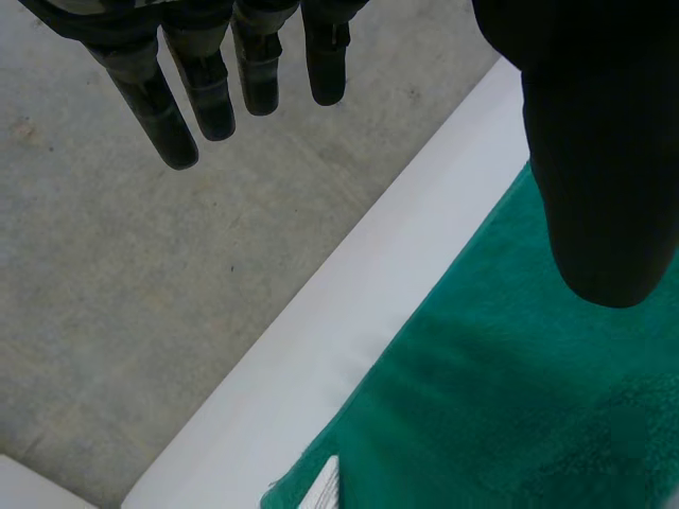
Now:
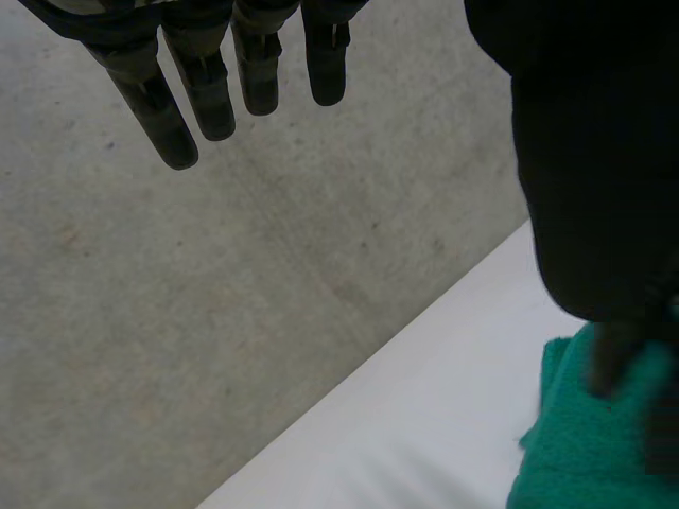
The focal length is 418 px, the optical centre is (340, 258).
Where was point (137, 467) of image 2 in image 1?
[162, 349]
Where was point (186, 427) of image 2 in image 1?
[200, 307]
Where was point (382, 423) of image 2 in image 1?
[391, 252]
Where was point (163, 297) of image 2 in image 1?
[145, 183]
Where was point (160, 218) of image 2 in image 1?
[120, 100]
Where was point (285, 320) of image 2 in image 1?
[275, 190]
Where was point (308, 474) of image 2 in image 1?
[328, 312]
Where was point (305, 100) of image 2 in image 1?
out of view
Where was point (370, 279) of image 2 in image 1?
[352, 137]
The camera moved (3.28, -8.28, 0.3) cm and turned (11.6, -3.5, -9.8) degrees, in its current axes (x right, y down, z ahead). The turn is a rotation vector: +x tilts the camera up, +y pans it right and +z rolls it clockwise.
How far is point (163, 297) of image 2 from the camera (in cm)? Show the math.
In image 1: (145, 183)
Lens distortion: small
With the camera's turn undone = (145, 183) rotated by (-11.6, 3.5, 9.8) degrees = (187, 240)
Shift in y = 240 − 297 = -57 px
Pixels from centre = 240 − 258 = -18 px
Depth = (focal length × move down − pixels from centre × move ahead) / shift = (418 × (-8.28) − (-18) × 0.3) / (-57) = (-3461.04 − (-5.4)) / (-57) = -3455.64 / (-57) = 60.6 cm
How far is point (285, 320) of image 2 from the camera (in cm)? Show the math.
In image 1: (275, 190)
Lens distortion: small
With the camera's turn undone = (275, 190) rotated by (-11.6, 3.5, 9.8) degrees = (307, 267)
Shift in y = 267 − 320 = -53 px
Pixels from centre = 267 − 258 = 9 px
Depth = (focal length × move down − pixels from centre × move ahead) / shift = (418 × (-8.28) − 9 × 0.3) / (-53) = (-3461.04 − 2.7) / (-53) = -3463.74 / (-53) = 65.4 cm
